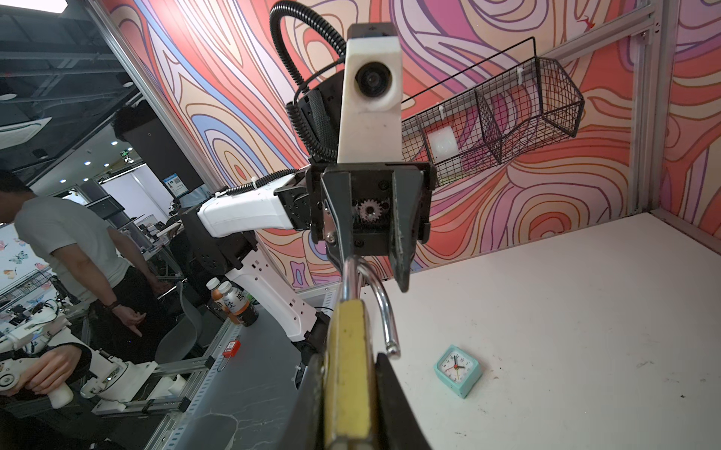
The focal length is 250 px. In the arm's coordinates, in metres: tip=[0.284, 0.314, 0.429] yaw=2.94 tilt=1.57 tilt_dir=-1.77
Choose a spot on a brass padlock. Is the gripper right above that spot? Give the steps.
Brass padlock: pixel (349, 358)
Where the gripper would land: below the image
Offset right in the image ≈ 0.011 m
Offset up in the image ≈ -0.012 m (measured parallel to the ground, though from here the point appears above the landing spot)
Image right, in the arm's axes = (cos(yaw), sin(yaw)) = (cos(2.94), sin(2.94)) = (-0.980, 0.200)
Image up, in the arm's axes = (-sin(yaw), cos(yaw)) = (-0.200, -0.980)
Move = offset right × image right + offset up × image up = 0.011 × (-0.980, 0.200) + (-0.012) × (-0.200, -0.980) = (-0.008, 0.014) m
Target = tip + move = (0.284, 0.314) + (-0.008, 0.014) = (0.276, 0.328) m
Length of the move = √((-0.008)² + 0.014²) = 0.016 m
Lined up (within 0.02 m)? 0.016 < 0.02, so yes
